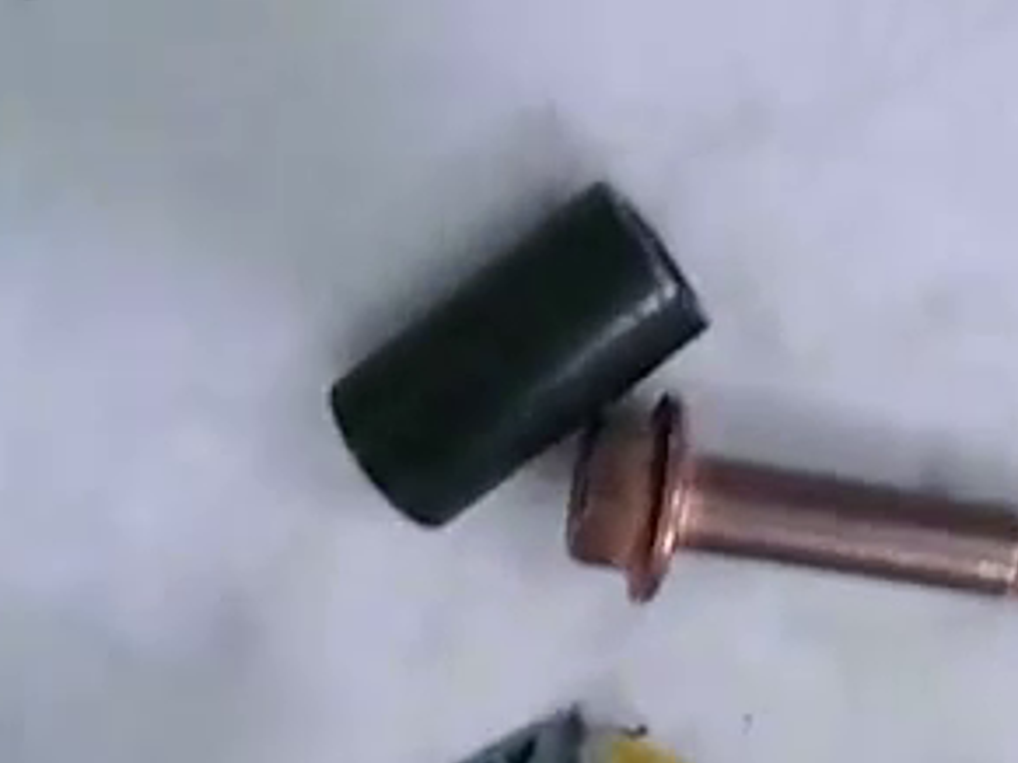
the loose sleeve @ 515,351 maximum length (millimetres) ... 33
true width of the loose sleeve @ 515,351 (millimetres) ... 17
the loose sleeve @ 515,351 depth estimate (millimetres) ... 133
